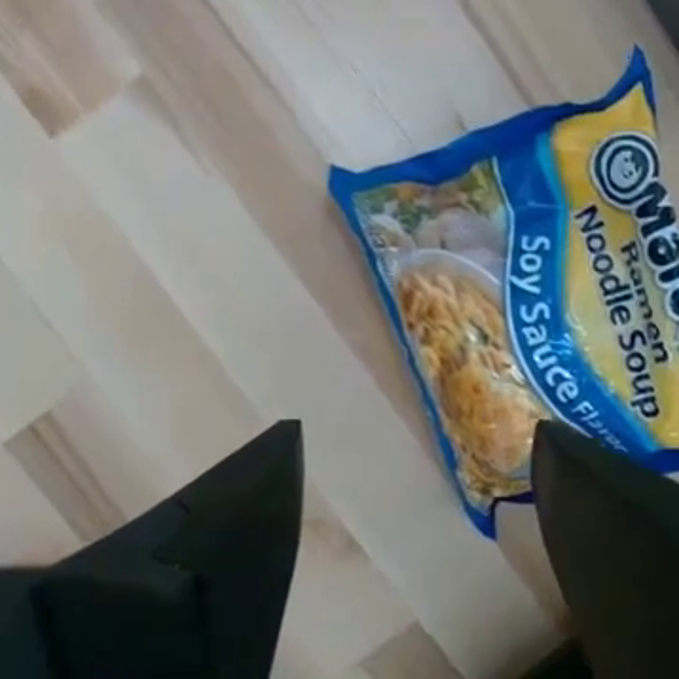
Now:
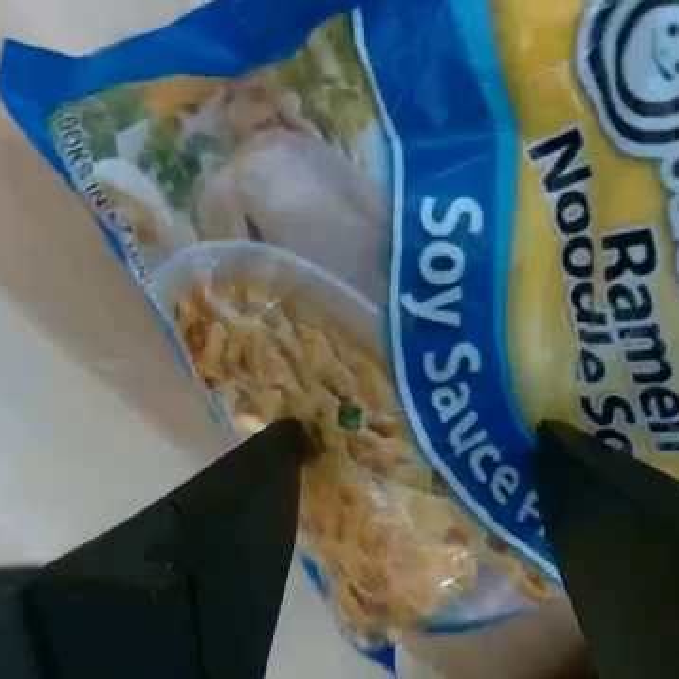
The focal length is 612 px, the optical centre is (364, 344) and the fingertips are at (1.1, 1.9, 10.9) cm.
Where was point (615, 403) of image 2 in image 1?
[636, 334]
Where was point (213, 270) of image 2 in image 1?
[421, 264]
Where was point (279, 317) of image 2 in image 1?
[450, 288]
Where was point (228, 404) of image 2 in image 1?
[417, 338]
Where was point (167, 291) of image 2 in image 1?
[397, 274]
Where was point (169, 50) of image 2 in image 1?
[404, 172]
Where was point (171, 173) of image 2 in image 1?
[407, 220]
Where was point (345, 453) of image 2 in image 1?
[478, 361]
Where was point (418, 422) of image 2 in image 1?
[517, 345]
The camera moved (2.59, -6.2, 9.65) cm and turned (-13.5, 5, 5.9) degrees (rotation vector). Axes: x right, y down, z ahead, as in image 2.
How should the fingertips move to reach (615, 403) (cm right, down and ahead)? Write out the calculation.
Match in image 1: (636, 334)
Lens distortion: small
Corrected for the turn = (636, 334) rotated by (13.5, -5, -5.9) degrees = (573, 164)
Disparity in y = 164 - 403 = -239 px
Pixels from centre = 164 - 344 = -180 px
Depth = (focal length * move down - pixels from centre * move ahead) / disparity = (612 * (-6.2) - (-180) * 9.65) / (-239) = (-3794.4 - (-1737)) / (-239) = -2057.4 / (-239) = 8.6 cm
Right of the camera = (x - centre x) * depth / focal length = (615 - 364) * 8.6 / 612 = 3.5 cm
Down from the camera = (y - centre y) * depth / focal length = (403 - 344) * 8.6 / 612 = 0.8 cm
From the fingertips = (right, down, depth) - fingertips = (3.5, 0.8, 8.6) - (1.1, 1.9, 10.9) = (2.4, -1.1, -2.3) cm
Between the fingers? maybe
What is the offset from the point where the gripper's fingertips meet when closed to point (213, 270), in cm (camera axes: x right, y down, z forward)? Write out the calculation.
Match in image 1: (421, 264)
Lens distortion: small
Corrected for the turn = (421, 264) rotated by (13.5, -5, -5.9) degrees = (352, 107)
Disparity in y = 107 - 270 = -163 px
Pixels from centre = 107 - 344 = -237 px
Depth = (focal length * move down - pixels from centre * move ahead) / disparity = (612 * (-6.2) - (-237) * 9.65) / (-163) = (-3794.4 - (-2287.05)) / (-163) = -1507.35 / (-163) = 9.2 cm
Right of the camera = (x - centre x) * depth / focal length = (213 - 364) * 9.2 / 612 = -2.3 cm
Down from the camera = (y - centre y) * depth / focal length = (270 - 344) * 9.2 / 612 = -1.1 cm
From the fingertips = (right, down, depth) - fingertips = (-2.3, -1.1, 9.2) - (1.1, 1.9, 10.9) = (-3.4, -3.0, -1.7) cm
Between the fingers? no
